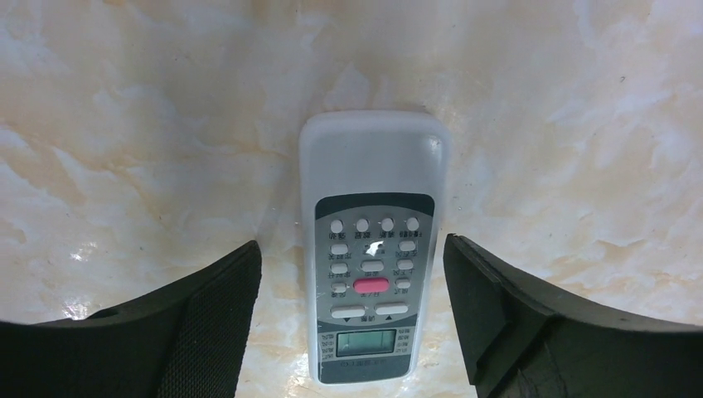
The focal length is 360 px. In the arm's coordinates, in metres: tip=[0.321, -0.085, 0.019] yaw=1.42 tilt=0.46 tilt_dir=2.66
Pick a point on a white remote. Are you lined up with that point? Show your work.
White remote: at (374, 152)
Where the gripper would land: (357, 245)
Error right in the image ≈ 0.004 m
Error up in the image ≈ 0.042 m
Image right, in the arm's axes = (cos(yaw), sin(yaw)) = (cos(1.42), sin(1.42)) = (0.150, 0.989)
Image up, in the arm's axes = (-sin(yaw), cos(yaw)) = (-0.989, 0.150)
Move = error right · image right + error up · image up = 0.004 · (0.150, 0.989) + 0.042 · (-0.989, 0.150) = (-0.041, 0.010) m
Target = tip + move = (0.321, -0.085) + (-0.041, 0.010) = (0.280, -0.075) m
Length of the move = √((-0.041)² + 0.010²) = 0.042 m
Lined up (within 0.02 m)? 0.042 ≥ 0.02, so no
